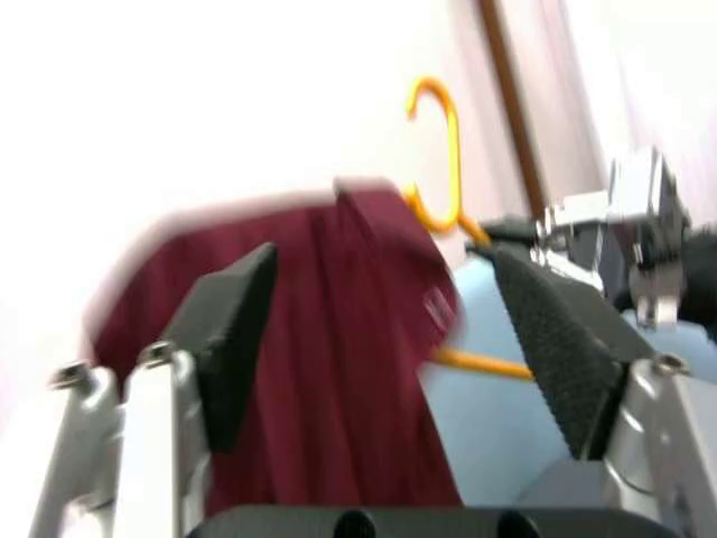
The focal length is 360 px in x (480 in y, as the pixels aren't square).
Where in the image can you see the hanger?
(454, 169)

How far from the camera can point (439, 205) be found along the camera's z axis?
85.5 centimetres

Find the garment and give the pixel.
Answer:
(303, 359)

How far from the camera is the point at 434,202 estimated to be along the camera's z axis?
84.7cm

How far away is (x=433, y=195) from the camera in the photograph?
844 millimetres
